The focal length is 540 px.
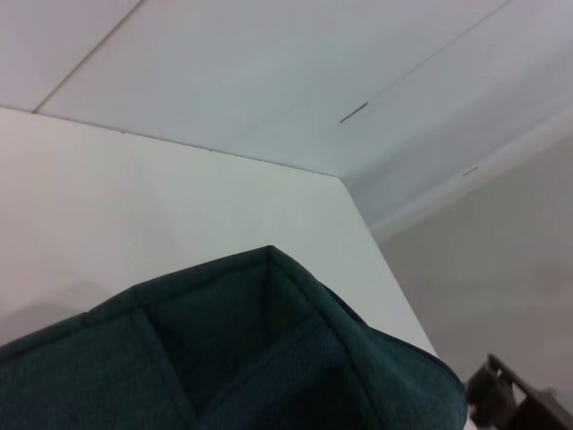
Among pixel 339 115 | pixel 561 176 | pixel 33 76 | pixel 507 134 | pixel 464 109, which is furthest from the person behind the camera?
pixel 561 176

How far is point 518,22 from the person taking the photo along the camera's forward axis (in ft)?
2.162

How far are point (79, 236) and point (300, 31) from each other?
25.5 centimetres

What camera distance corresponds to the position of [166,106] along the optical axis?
0.498 meters

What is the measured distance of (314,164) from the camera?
81.8 centimetres

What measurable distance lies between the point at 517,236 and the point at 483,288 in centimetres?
18.2

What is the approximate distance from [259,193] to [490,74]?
383mm

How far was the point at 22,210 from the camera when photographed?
373 mm

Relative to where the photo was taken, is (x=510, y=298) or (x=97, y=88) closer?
(x=97, y=88)

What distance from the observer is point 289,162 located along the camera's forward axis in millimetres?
766

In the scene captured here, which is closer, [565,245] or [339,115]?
[339,115]

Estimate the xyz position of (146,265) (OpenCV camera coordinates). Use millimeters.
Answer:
(-109, 39, 442)

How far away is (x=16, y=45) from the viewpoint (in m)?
0.358

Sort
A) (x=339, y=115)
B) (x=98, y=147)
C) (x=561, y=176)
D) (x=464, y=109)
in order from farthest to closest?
(x=561, y=176), (x=464, y=109), (x=339, y=115), (x=98, y=147)

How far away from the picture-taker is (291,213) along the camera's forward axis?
714 millimetres

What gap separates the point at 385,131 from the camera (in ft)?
2.672

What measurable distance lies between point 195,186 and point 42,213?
19.5 centimetres

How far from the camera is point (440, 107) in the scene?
0.817 meters

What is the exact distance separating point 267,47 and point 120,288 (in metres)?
0.241

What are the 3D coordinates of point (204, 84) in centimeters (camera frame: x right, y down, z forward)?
(-6.9, -12.0, 49.4)

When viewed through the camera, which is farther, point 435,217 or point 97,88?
point 435,217

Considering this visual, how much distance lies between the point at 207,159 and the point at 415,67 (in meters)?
0.271

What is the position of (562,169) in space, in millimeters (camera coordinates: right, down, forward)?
(773, -132, 1513)
